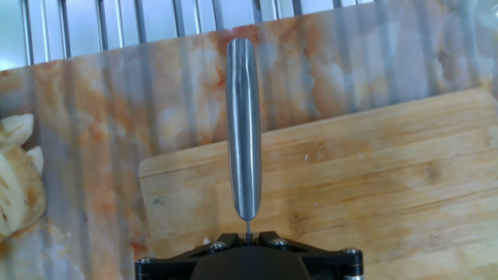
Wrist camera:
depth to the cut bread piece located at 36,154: 34.4 centimetres
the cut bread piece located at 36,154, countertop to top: 1.9 centimetres
